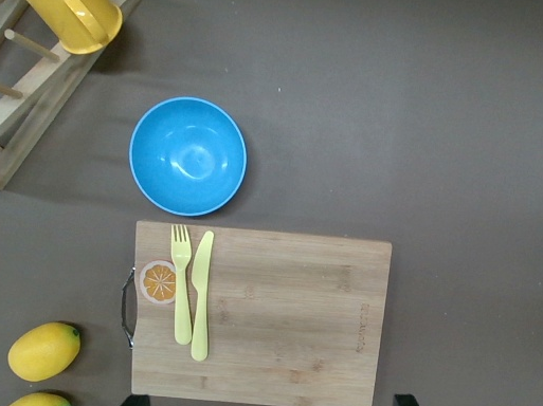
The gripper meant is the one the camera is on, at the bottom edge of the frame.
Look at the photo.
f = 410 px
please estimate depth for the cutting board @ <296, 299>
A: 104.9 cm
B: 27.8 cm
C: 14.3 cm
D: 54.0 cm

D

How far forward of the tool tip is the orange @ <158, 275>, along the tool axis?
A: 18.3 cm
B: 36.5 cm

B

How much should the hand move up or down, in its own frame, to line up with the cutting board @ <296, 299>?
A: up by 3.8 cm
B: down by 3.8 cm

B

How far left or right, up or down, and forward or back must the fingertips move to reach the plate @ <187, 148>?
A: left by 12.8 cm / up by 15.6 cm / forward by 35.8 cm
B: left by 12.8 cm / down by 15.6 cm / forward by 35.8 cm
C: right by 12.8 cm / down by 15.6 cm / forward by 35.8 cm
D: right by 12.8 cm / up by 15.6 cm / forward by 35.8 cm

A

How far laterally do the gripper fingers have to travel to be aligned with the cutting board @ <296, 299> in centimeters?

right by 0.7 cm

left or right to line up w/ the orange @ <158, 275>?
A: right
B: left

B

